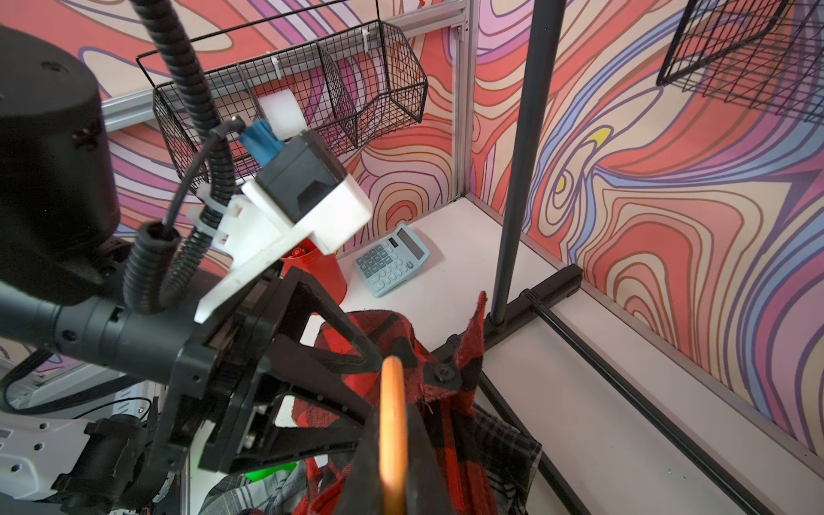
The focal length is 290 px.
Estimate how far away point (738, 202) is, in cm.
34.9
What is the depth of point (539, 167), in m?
0.584
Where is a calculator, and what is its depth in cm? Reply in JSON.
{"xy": [387, 265], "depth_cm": 62.2}
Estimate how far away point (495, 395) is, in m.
0.411
